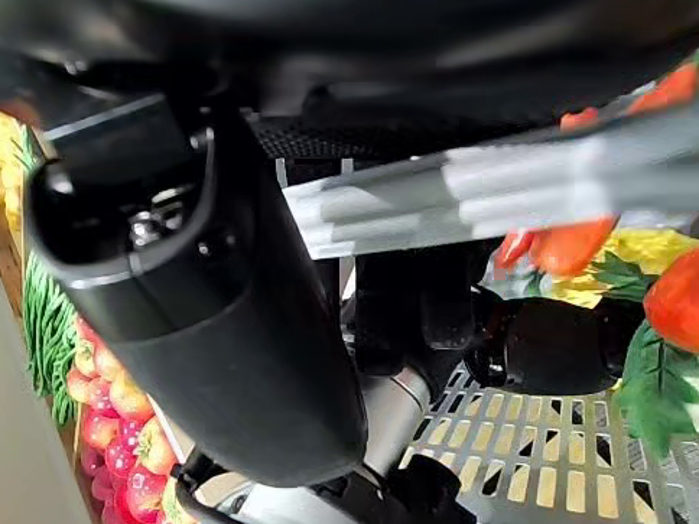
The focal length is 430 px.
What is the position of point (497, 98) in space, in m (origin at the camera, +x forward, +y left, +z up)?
(0.058, -0.019, 0.021)

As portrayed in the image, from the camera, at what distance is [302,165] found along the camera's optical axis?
0.111 m

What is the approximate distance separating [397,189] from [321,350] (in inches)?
1.80

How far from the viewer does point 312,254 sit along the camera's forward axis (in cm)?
11.8

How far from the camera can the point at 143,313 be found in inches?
2.12

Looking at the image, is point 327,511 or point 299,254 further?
point 327,511

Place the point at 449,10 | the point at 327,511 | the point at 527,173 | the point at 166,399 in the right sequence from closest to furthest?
the point at 449,10, the point at 166,399, the point at 527,173, the point at 327,511

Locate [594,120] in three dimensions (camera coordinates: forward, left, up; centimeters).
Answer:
(8.5, -4.6, 2.6)

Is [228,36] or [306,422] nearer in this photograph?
[228,36]

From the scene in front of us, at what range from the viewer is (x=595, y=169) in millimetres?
85

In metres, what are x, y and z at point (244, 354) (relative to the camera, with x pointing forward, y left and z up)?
(0.060, 0.015, -0.013)

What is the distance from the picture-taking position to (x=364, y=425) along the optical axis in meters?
0.088

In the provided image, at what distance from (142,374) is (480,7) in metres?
0.063

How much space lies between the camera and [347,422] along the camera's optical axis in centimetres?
8.0

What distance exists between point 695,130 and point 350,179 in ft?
0.218

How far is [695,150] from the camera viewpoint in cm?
8.3

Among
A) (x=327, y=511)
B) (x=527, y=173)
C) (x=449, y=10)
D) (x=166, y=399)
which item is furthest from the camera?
(x=327, y=511)

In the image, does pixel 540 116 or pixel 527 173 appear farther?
pixel 527 173

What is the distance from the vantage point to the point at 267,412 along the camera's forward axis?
6.9 centimetres

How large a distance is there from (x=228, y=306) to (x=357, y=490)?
0.091 metres

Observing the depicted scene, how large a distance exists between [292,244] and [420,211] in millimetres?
46

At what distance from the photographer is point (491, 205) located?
0.094 metres

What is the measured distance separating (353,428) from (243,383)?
2.8 cm
